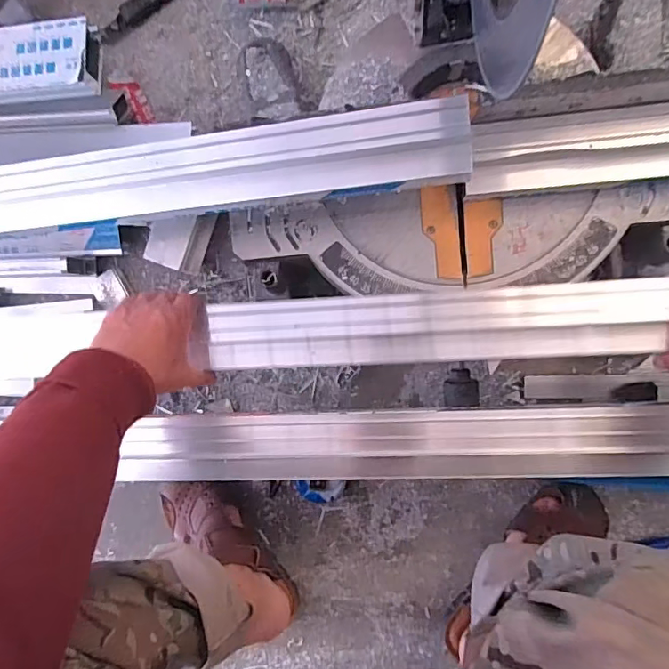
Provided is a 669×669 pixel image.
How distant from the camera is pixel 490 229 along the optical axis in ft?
1.745

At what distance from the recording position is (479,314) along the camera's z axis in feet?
1.911

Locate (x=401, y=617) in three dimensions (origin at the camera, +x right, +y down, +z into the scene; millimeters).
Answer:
(88, 376, 658)

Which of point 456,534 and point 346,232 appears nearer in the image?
point 346,232

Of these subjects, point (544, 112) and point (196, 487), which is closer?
point (544, 112)

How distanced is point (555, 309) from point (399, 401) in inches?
8.58

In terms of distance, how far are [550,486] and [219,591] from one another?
0.422m

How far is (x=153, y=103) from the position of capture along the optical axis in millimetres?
703

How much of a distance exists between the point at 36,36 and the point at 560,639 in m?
0.624

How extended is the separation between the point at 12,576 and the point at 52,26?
1.574 ft

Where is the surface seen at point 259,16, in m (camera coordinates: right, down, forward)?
(-0.100, -0.413, 0.682)

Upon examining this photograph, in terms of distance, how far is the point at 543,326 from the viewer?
56.8cm

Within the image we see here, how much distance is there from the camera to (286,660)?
66.8 centimetres

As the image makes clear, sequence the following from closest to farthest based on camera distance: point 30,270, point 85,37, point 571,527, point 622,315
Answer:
point 85,37
point 622,315
point 571,527
point 30,270

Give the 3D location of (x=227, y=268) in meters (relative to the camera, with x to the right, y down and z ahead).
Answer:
(-0.148, -0.088, 0.692)

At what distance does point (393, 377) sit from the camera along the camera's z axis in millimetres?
670

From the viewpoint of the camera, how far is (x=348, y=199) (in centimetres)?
54.3

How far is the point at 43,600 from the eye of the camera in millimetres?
261

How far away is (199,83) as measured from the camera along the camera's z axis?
0.696 meters

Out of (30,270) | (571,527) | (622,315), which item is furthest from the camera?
(30,270)

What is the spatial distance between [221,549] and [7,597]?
1.243ft

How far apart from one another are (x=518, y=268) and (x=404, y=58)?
9.75 inches
